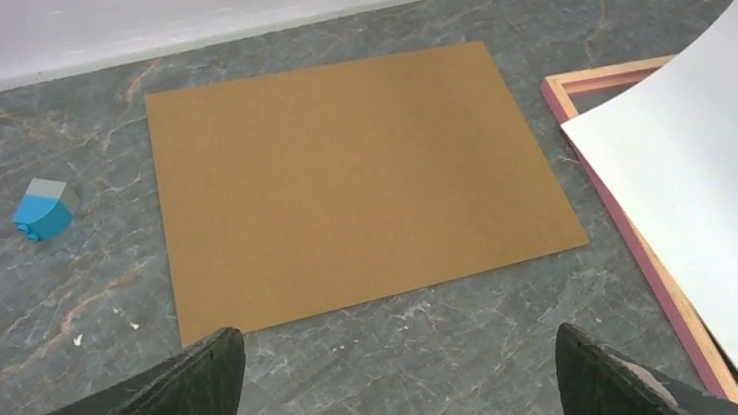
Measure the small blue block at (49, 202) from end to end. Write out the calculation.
True span ≈ 6.0 cm
Opposite edges: (31, 240), (60, 182)
Span in pixels = √((60 - 31)² + (240 - 182)²) = 65 px
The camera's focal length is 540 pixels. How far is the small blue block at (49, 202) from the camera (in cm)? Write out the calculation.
Distance from the camera = focal length × true span / span in pixels = 540 × 6.0 / 65 = 49.8 cm
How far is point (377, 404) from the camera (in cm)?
46.6
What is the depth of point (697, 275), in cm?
52.8
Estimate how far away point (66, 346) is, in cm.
46.5
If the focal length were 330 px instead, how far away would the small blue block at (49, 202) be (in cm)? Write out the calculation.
Distance from the camera = focal length × true span / span in pixels = 330 × 6.0 / 65 = 30.5 cm
